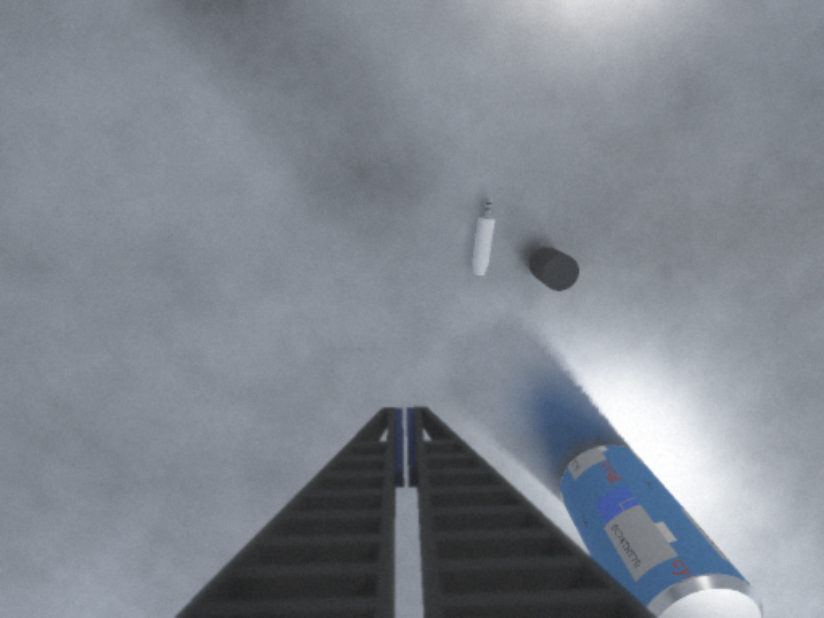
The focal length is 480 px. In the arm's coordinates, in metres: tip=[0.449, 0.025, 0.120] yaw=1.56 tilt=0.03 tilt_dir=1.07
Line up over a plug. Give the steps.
Plug: pixel (483, 240)
Where the gripper would land: (392, 253)
Offset right in the image ≈ 0.056 m
Offset up in the image ≈ 0.009 m
Image right, in the arm's axes = (cos(yaw), sin(yaw)) = (cos(1.56), sin(1.56)) = (0.011, 1.000)
Image up, in the arm's axes = (-sin(yaw), cos(yaw)) = (-1.000, 0.011)
Move = offset right × image right + offset up × image up = 0.056 × (0.011, 1.000) + 0.009 × (-1.000, 0.011) = (-0.008, 0.056) m
Goal = tip + move = (0.449, 0.025) + (-0.008, 0.056) = (0.441, 0.081) m
Distance to move = √((-0.008)² + 0.056²) = 0.057 m
Lined up to begin with (within 0.02 m)? 0.057 ≥ 0.02, so no
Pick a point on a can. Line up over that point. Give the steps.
Can: pixel (650, 539)
Where the gripper would land: (392, 253)
Offset right in the image ≈ 0.137 m
Offset up in the image ≈ -0.146 m
Image right, in the arm's axes = (cos(yaw), sin(yaw)) = (cos(1.56), sin(1.56)) = (0.011, 1.000)
Image up, in the arm's axes = (-sin(yaw), cos(yaw)) = (-1.000, 0.011)
Move = offset right × image right + offset up × image up = 0.137 × (0.011, 1.000) + (-0.146) × (-1.000, 0.011) = (0.148, 0.135) m
Goal = tip + move = (0.449, 0.025) + (0.148, 0.135) = (0.597, 0.160) m
Distance to move = √(0.148² + 0.135²) = 0.200 m
Lined up to begin with (within 0.02 m)? 0.200 ≥ 0.02, so no
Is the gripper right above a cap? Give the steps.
Cap: pixel (554, 267)
Where the gripper would land: (392, 253)
Offset right in the image ≈ 0.094 m
Offset up in the image ≈ -0.006 m
Image right, in the arm's axes = (cos(yaw), sin(yaw)) = (cos(1.56), sin(1.56)) = (0.011, 1.000)
Image up, in the arm's axes = (-sin(yaw), cos(yaw)) = (-1.000, 0.011)
Move = offset right × image right + offset up × image up = 0.094 × (0.011, 1.000) + (-0.006) × (-1.000, 0.011) = (0.007, 0.094) m
Goal = tip + move = (0.449, 0.025) + (0.007, 0.094) = (0.456, 0.119) m
Distance to move = √(0.007² + 0.094²) = 0.094 m
Lined up (within 0.02 m)? 0.094 ≥ 0.02, so no
